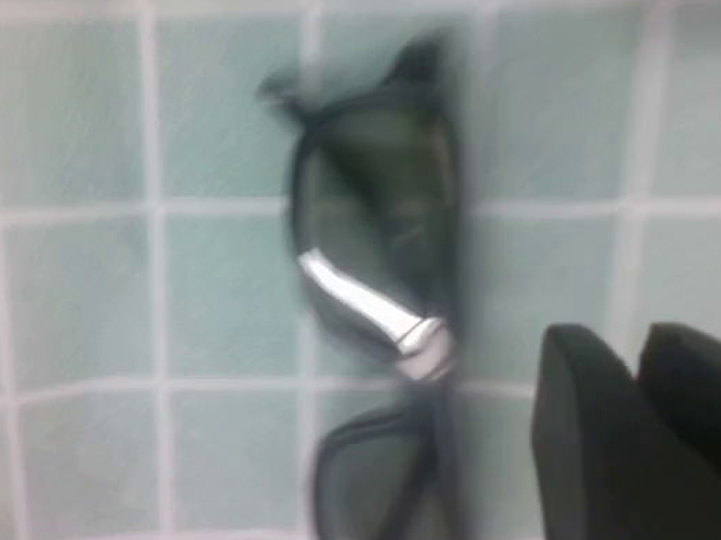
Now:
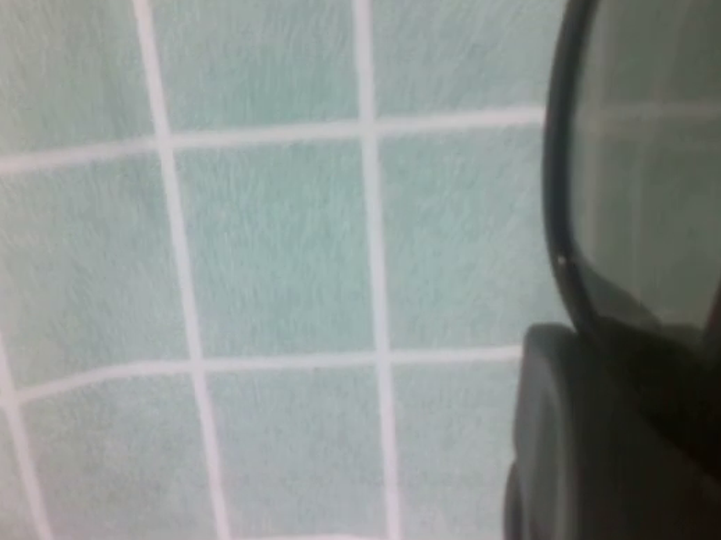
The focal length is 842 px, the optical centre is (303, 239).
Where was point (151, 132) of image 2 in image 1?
[146, 197]
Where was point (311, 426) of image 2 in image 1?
[246, 437]
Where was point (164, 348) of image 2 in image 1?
[138, 367]
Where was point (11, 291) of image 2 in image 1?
[23, 313]
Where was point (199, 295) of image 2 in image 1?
[169, 326]
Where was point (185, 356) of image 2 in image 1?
[153, 375]
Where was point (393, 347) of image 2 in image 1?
[314, 376]
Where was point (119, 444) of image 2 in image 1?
[91, 445]
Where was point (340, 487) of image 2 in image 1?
[265, 490]
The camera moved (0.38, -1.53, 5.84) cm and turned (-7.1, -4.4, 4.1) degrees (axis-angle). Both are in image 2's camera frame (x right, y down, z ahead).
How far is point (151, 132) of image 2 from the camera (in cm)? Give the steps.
Same point in image 1: (146, 197)
Lens distortion: small
Corrected for the turn = (146, 197) rotated by (7.1, 4.4, -4.1) degrees = (204, 101)
Parallax in x = 204 - 151 = 53 px
Pixels from centre = 204 - 303 = -99 px
Depth = (focal length × move right - pixels from centre × move ahead) / parallax = (842 × 0.38 - (-99) × 5.84) / 53 = (319.96 - (-578.16)) / 53 = 898.12 / 53 = 16.9 cm
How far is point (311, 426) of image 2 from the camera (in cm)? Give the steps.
Same point in image 1: (246, 437)
Lens distortion: small
Corrected for the turn = (246, 437) rotated by (7.1, 4.4, -4.1) degrees = (322, 330)
Parallax in y = 330 - 426 = -96 px
Pixels from centre = 330 - 239 = 91 px
Depth = (focal length × move down - pixels from centre × move ahead) / parallax = (842 × (-1.53) - 91 × 5.84) / (-96) = (-1288.26 - 531.44) / (-96) = -1819.7 / (-96) = 19.0 cm
